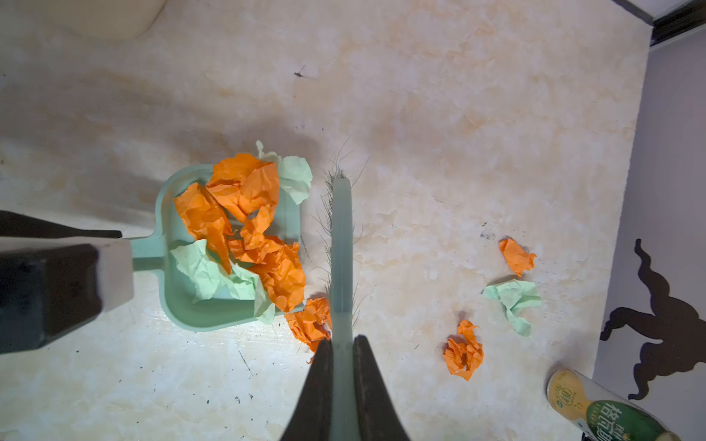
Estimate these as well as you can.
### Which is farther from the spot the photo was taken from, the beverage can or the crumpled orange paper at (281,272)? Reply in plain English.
When the beverage can and the crumpled orange paper at (281,272) are compared by camera distance, the farther is the beverage can.

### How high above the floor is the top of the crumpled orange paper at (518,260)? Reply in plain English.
Measured up from the floor, the highest point of the crumpled orange paper at (518,260) is at 1.8 centimetres.

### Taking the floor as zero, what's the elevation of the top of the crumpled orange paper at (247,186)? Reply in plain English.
The top of the crumpled orange paper at (247,186) is 7.0 centimetres above the floor.

